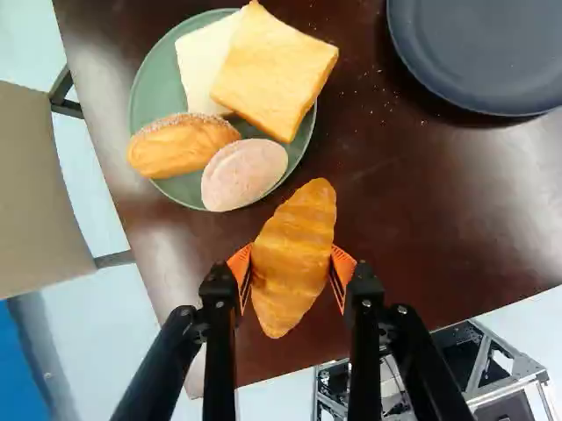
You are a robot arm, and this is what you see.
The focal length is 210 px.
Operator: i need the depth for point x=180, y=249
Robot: About 298 mm.
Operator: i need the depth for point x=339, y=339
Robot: About 264 mm.
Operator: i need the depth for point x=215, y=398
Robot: About 80 mm.
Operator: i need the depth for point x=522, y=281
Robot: About 228 mm.
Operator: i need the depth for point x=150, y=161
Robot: About 239 mm.
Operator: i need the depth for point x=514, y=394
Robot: About 434 mm.
